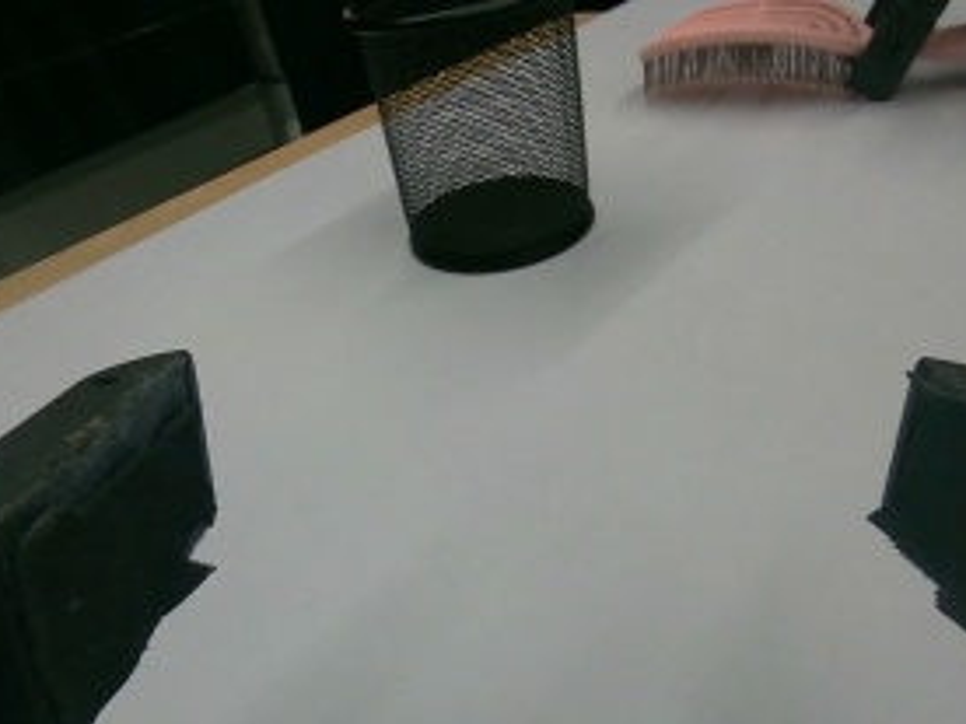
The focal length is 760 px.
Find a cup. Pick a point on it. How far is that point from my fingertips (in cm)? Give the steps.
Where the fingertips would meet: at (560, 433), depth: about 11.2 cm
Cup: at (470, 61), depth: about 26.4 cm
Forward = object depth - fingertip depth = 26.4 - 11.2 = 15.2 cm
Right of the fingertips: about -1.8 cm
Down from the fingertips: about -12.7 cm
Distance = sqrt(forward^2 + right^2 + down^2) = sqrt(15.2^2 + (-1.8)^2 + (-12.7)^2) = 19.9 cm
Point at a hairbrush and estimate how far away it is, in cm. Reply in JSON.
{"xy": [799, 43], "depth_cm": 38.4}
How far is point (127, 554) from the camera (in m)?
0.078
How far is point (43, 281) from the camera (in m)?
0.427
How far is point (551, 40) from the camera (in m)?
0.274
